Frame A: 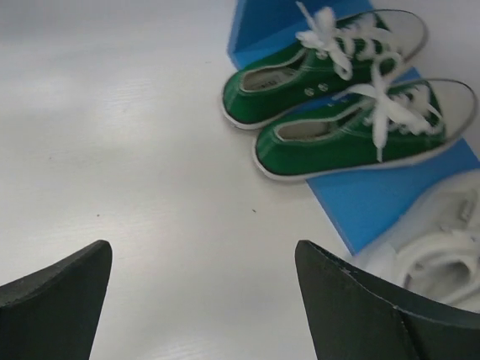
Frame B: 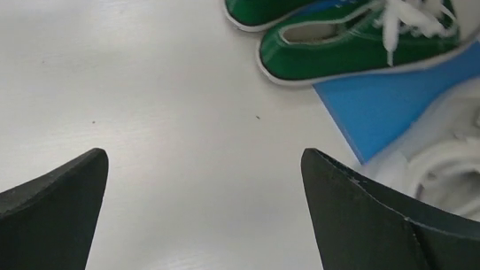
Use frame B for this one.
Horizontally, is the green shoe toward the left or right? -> right
